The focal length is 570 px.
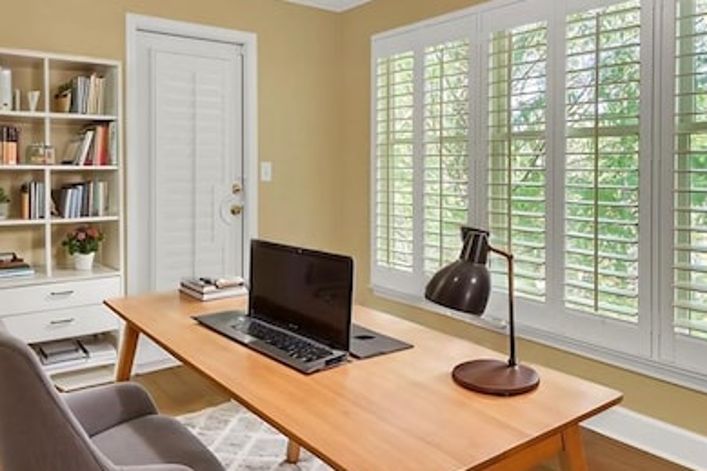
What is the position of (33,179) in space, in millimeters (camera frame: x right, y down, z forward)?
(-1719, -300, 2876)

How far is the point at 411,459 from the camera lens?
116 centimetres

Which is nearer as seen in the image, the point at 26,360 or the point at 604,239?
the point at 26,360

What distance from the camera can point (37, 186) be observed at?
109 inches

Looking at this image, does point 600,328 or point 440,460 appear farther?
point 600,328

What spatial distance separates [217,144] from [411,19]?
151 centimetres

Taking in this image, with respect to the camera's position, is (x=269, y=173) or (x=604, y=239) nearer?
(x=604, y=239)

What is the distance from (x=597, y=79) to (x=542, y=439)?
2.00 metres

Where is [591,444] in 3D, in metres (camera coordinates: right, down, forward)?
(1.07, 0.94, 2.86)

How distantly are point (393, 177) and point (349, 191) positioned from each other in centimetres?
51

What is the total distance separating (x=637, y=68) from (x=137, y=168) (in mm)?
2670

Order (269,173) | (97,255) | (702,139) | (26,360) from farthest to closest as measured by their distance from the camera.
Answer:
(269,173) > (97,255) > (702,139) > (26,360)

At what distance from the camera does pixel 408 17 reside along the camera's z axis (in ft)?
12.1

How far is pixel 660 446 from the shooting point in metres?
2.76

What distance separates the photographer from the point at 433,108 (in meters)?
3.51

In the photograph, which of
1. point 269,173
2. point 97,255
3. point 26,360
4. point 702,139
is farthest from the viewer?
point 269,173

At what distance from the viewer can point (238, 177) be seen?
3.80 meters

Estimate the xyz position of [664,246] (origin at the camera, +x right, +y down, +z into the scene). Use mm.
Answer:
(1302, 33, 2604)

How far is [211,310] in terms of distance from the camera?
215 centimetres

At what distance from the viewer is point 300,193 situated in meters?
4.12

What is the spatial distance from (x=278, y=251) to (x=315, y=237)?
7.50 feet

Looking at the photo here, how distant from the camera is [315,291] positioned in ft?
5.94

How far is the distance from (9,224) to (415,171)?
232cm
